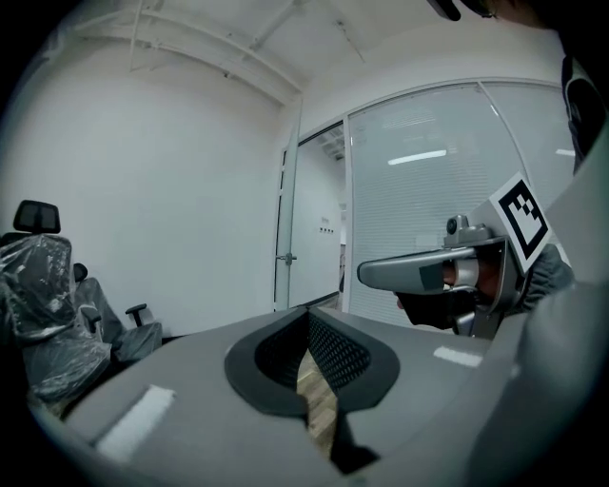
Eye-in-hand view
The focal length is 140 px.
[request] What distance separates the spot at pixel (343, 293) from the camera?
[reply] 0.959 m
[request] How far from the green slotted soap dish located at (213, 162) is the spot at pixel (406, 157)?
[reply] not in the image
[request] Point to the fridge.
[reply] not in frame
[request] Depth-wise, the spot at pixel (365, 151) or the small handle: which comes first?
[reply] the small handle
